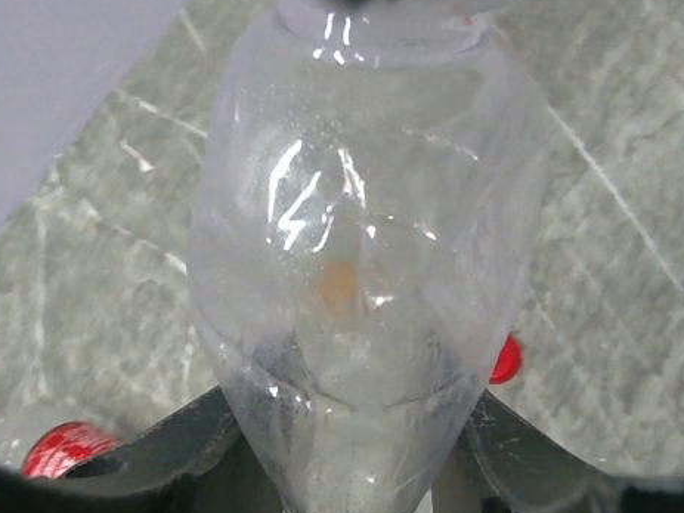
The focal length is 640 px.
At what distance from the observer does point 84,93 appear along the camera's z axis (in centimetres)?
57.4

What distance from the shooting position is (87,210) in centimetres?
54.9

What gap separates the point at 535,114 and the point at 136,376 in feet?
1.105

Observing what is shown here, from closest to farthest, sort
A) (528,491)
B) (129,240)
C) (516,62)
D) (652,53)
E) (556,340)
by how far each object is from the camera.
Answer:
1. (528,491)
2. (556,340)
3. (652,53)
4. (516,62)
5. (129,240)

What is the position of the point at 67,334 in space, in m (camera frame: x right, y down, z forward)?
(-0.213, 0.062, 0.513)

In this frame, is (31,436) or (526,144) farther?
(31,436)

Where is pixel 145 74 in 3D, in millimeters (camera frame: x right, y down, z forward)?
(-170, -158, 576)

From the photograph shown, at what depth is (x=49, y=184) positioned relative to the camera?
1.896 feet

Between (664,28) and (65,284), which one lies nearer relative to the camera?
(664,28)

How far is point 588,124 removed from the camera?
40.2 cm

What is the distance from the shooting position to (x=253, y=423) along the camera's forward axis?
0.321ft

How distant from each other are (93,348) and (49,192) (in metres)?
0.159

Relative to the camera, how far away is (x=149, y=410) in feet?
1.511

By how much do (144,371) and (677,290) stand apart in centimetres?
36.3

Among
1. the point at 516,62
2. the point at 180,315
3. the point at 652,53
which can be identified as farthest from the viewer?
the point at 180,315

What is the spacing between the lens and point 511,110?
424mm

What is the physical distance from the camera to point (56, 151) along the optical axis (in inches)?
22.99

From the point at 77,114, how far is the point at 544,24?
39.9 cm

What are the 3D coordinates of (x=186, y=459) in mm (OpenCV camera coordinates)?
(-19, 25, 80)

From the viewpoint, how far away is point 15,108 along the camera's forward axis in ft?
1.778

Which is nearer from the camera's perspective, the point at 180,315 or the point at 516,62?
the point at 516,62

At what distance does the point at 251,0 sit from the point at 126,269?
0.249 meters

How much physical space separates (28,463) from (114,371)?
3.64 inches
